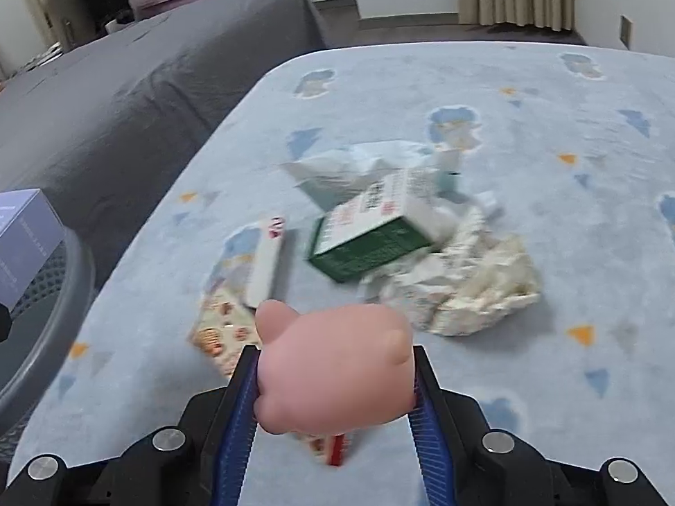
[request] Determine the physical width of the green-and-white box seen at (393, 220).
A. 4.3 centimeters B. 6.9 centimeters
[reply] A
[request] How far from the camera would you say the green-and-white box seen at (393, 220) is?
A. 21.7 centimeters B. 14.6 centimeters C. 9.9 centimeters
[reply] A
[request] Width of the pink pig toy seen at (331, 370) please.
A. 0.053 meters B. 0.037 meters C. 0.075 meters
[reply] B
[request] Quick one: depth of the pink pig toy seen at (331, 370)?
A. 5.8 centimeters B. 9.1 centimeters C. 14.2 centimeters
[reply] B
